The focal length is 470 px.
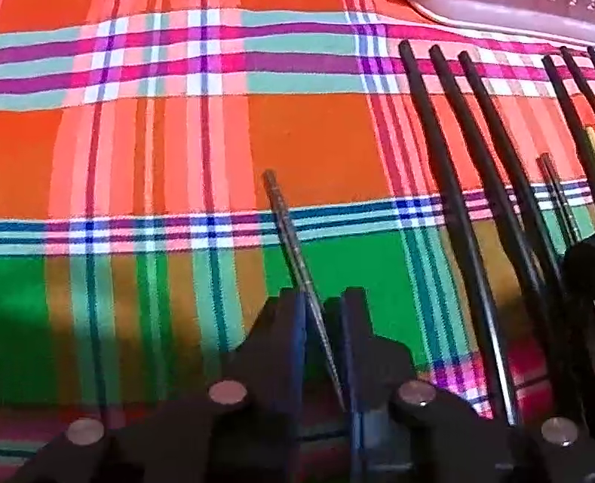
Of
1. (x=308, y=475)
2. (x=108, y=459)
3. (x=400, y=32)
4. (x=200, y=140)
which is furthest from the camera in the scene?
(x=400, y=32)

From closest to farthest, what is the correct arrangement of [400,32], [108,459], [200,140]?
[108,459]
[200,140]
[400,32]

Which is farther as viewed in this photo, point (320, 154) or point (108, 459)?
point (320, 154)

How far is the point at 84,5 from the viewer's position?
0.507 ft

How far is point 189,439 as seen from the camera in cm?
7.2

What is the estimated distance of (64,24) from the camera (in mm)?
150

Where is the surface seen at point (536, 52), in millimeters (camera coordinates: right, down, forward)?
(112, -86, 183)

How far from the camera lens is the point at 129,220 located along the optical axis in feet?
0.423

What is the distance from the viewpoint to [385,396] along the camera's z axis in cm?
8.6

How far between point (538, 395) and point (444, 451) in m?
0.078

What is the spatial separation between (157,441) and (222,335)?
0.052m

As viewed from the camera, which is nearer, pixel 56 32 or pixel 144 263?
pixel 144 263

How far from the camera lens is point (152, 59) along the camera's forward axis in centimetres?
14.9

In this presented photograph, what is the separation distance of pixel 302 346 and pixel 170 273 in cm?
4.6

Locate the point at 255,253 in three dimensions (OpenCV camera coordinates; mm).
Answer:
(-12, 4, 133)

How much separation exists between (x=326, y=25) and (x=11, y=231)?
13.4cm

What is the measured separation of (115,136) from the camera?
0.448 ft

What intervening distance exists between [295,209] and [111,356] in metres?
0.068

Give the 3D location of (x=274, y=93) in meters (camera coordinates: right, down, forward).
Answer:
(-0.008, -0.050, 0.151)

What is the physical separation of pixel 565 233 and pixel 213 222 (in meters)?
0.122

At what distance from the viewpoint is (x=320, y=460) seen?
0.376 ft

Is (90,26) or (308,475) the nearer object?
(308,475)

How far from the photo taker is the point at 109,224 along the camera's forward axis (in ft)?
0.419
